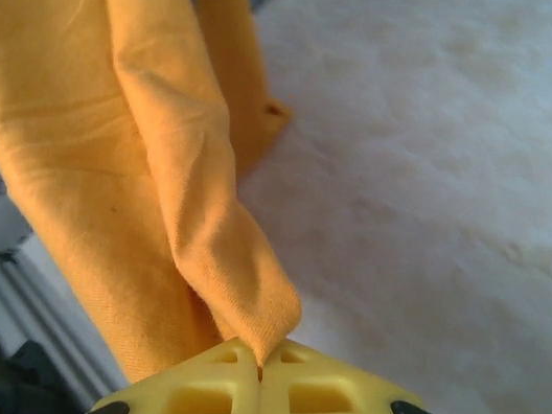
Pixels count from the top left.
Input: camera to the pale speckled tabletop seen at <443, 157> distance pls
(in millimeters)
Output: That's 403 millimeters.
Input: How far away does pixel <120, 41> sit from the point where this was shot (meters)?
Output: The camera is 0.143 meters from pixel <120, 41>.
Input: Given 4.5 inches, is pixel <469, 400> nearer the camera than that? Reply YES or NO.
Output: NO
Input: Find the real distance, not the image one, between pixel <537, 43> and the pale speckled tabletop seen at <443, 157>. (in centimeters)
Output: Roughly 17.9 centimeters in a straight line.
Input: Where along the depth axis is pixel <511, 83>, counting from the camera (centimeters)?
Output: Around 42.8 centimeters.
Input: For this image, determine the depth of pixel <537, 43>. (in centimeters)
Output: I'd say 44.7 centimeters.
